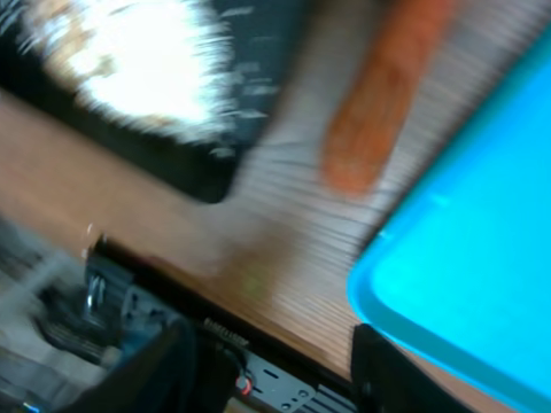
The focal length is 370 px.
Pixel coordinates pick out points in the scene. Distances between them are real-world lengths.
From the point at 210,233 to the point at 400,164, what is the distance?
0.161m

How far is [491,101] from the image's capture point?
18.2 centimetres

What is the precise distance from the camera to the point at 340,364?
13.70 inches

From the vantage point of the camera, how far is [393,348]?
3.01 inches

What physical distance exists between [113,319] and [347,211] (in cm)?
28.3

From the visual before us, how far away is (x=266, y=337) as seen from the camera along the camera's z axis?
366 mm

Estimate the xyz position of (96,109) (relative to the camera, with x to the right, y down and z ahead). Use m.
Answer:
(-0.119, -0.065, 0.247)

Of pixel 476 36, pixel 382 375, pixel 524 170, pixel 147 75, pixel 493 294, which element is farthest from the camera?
pixel 493 294

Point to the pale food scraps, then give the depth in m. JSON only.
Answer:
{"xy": [134, 52], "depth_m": 0.218}

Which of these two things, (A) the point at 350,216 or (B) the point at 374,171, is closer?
(B) the point at 374,171

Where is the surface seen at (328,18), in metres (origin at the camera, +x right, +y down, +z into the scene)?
(0.027, -0.095, 0.188)

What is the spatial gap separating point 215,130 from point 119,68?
6.7 centimetres

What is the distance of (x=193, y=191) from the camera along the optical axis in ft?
0.767

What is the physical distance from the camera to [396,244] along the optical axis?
25.0cm

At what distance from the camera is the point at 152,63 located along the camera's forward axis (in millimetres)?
220

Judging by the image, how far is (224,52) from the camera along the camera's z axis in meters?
0.210

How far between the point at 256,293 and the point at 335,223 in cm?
11.4

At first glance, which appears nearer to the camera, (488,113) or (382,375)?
(382,375)
